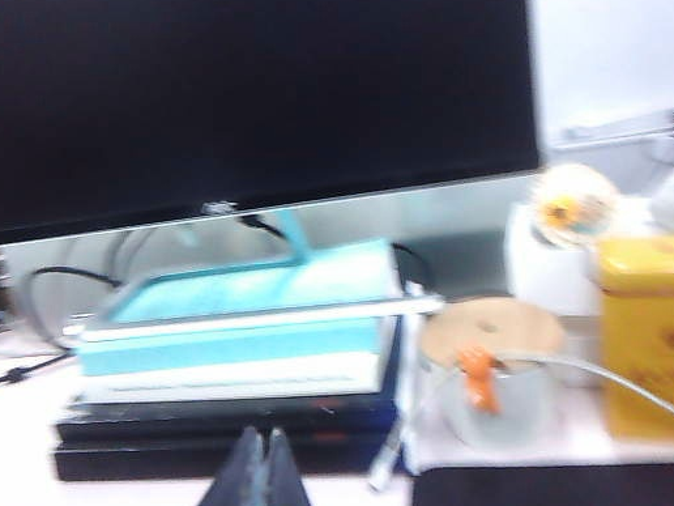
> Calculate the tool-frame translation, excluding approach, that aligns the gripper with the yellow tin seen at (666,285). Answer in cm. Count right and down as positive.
[22.1, 15.8]
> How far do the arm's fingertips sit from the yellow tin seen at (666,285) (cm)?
36.3
